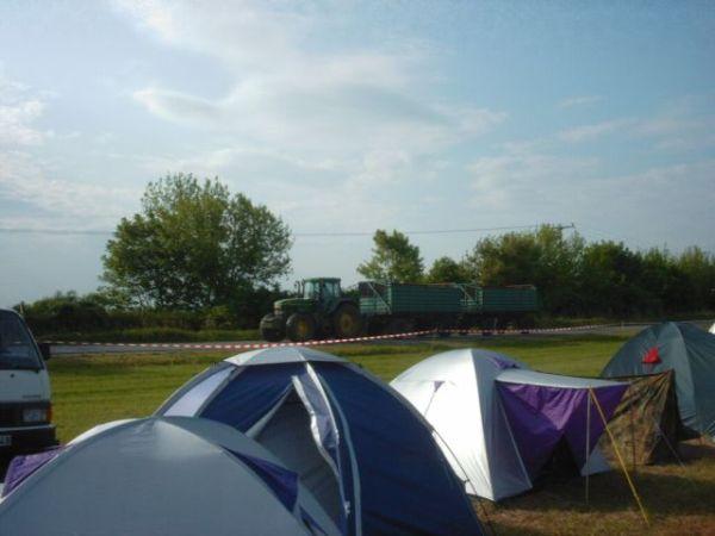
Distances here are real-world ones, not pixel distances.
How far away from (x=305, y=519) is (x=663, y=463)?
6.34m

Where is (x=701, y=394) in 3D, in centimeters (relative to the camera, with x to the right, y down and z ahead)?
(504, 186, 1057)

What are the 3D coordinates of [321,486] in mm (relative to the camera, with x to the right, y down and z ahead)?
(-324, 1949, 6422)

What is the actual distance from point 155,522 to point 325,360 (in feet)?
9.73

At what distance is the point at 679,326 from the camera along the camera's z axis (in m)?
11.2

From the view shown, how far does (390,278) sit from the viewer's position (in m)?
49.2

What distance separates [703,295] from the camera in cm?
6850

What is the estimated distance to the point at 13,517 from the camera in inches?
153

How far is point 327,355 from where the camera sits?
6922 mm

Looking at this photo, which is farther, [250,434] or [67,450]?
[250,434]

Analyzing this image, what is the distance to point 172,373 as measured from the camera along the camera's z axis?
61.3ft

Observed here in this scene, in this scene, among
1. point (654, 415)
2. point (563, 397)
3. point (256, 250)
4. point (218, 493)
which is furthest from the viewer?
point (256, 250)

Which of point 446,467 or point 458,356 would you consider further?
point 458,356

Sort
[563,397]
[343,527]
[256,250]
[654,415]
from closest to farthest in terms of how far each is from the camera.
1. [343,527]
2. [563,397]
3. [654,415]
4. [256,250]

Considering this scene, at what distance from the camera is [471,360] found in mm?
8359

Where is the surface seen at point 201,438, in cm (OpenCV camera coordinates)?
(-97, 107, 450)

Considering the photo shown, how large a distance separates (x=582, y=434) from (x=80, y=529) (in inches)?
217

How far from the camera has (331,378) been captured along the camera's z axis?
6.64 m

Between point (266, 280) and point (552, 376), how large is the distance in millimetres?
39306

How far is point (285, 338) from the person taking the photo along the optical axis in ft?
93.2

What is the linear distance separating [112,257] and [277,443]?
40.7m

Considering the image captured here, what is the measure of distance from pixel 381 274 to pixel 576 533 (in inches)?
1690

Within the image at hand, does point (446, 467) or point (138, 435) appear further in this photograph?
point (446, 467)
